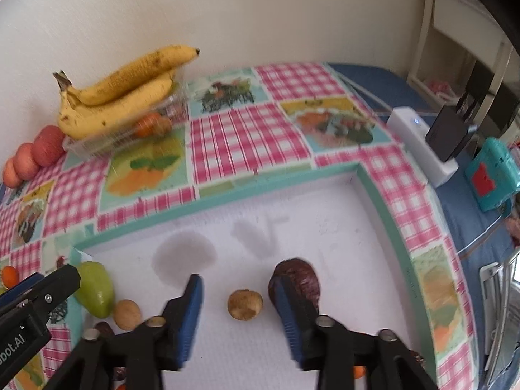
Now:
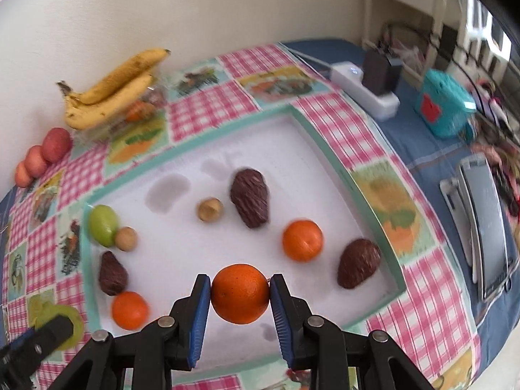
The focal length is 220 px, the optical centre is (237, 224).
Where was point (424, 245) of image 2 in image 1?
[456, 341]
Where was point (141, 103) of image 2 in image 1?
[155, 116]
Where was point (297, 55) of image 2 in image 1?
[347, 83]
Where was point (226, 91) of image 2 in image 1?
[266, 117]
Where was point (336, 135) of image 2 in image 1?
[398, 207]
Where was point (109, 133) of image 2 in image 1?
[111, 147]
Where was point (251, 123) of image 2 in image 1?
[307, 179]
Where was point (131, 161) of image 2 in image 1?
[136, 198]
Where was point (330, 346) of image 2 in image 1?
on the gripper
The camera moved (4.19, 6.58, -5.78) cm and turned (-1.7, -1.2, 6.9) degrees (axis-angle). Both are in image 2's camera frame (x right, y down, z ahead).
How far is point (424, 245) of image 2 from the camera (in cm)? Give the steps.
Same point in image 1: (456, 341)
Lens distortion: too large to triangulate
Estimated depth ≈ 16.5 cm
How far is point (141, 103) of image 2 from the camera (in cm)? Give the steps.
Same point in image 1: (155, 116)
Lens distortion: too large to triangulate
Estimated depth ≈ 28.1 cm
